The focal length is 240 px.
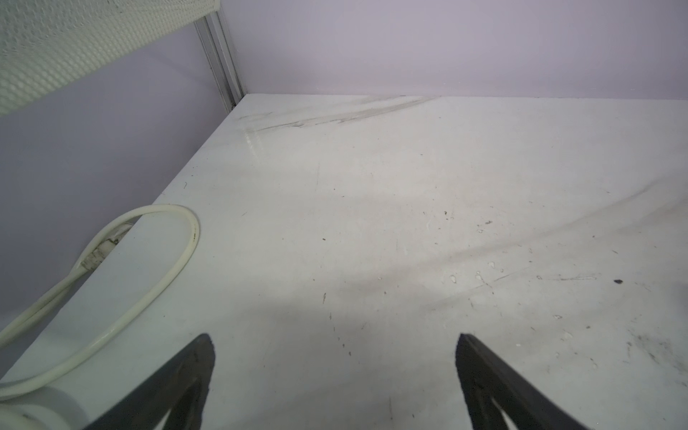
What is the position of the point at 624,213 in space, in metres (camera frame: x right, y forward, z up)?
(0.244, 0.206, -0.002)

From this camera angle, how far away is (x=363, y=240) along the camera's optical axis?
20.9 centimetres

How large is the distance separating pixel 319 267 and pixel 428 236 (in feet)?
0.313

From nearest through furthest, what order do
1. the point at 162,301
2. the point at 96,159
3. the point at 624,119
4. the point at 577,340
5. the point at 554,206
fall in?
the point at 577,340 < the point at 162,301 < the point at 554,206 < the point at 96,159 < the point at 624,119

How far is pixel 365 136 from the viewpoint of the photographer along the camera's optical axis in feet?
1.014

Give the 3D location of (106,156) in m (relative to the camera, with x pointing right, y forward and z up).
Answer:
(-0.240, 0.250, 0.054)

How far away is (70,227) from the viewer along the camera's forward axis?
22.5 cm

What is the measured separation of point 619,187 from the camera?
224mm

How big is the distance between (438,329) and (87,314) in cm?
26.1

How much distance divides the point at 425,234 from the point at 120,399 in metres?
0.235

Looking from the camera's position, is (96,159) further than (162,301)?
Yes

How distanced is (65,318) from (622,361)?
381mm

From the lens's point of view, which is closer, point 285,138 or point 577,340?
point 577,340

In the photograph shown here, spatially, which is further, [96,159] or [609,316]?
[96,159]

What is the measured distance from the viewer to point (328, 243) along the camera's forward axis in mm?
211

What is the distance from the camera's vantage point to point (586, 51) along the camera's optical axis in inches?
12.60

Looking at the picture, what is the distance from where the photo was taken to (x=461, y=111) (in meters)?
0.329

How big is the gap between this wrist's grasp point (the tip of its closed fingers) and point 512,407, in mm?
56

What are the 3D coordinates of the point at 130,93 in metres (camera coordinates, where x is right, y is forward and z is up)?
(-0.231, 0.268, 0.123)

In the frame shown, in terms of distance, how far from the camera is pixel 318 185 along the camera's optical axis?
25.8 centimetres

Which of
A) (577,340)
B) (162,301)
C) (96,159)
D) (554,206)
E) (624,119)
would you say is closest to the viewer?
(577,340)

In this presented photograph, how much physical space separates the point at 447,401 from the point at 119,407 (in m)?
0.149

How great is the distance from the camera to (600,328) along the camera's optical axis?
0.153m

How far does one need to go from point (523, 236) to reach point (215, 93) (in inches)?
17.64

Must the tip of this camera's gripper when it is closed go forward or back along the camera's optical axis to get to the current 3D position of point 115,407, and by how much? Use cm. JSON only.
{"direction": "back", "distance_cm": 3.2}

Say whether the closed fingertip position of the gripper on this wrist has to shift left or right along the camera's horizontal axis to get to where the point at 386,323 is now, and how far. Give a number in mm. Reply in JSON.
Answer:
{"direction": "right", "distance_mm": 33}

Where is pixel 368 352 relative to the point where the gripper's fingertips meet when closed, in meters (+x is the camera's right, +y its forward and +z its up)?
(0.020, 0.061, -0.034)
